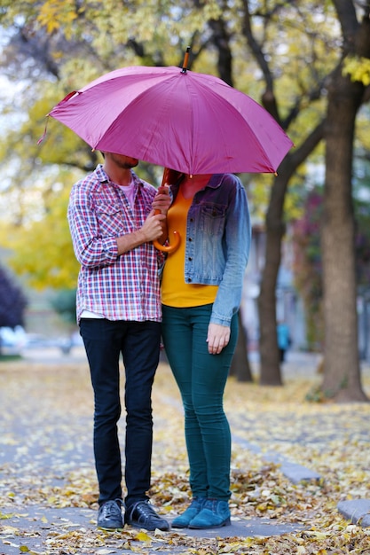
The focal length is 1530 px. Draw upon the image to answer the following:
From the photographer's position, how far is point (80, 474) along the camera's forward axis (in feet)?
37.4

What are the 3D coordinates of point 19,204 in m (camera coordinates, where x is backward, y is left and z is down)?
(-40.06, 4.34, -1.92)

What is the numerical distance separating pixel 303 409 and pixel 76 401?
6649 mm

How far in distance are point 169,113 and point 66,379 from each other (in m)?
31.7

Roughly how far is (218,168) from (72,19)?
29.3ft

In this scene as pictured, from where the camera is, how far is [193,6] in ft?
64.2

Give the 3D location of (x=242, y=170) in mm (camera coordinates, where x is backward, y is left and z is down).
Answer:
(-7470, -281, -522)

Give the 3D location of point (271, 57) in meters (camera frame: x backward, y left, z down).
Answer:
(-32.09, -1.80, -4.62)

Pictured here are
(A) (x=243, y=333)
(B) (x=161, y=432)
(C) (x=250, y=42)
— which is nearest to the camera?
(B) (x=161, y=432)

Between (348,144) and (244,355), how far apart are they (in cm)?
1235

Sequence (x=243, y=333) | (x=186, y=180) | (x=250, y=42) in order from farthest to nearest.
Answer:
(x=243, y=333), (x=250, y=42), (x=186, y=180)

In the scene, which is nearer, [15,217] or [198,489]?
[198,489]

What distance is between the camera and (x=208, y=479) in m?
7.91

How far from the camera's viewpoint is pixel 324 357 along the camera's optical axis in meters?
22.2

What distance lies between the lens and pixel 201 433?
25.9 ft

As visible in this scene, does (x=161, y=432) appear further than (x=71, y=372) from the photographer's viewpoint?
No

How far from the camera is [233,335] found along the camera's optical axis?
782 cm

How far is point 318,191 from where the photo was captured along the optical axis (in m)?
51.9

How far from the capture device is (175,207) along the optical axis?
791 centimetres

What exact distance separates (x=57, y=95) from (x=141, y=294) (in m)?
16.2

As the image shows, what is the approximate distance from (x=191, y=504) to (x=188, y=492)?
1.29 meters

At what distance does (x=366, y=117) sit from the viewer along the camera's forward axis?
39.9 metres

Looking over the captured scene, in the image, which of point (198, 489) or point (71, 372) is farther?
point (71, 372)
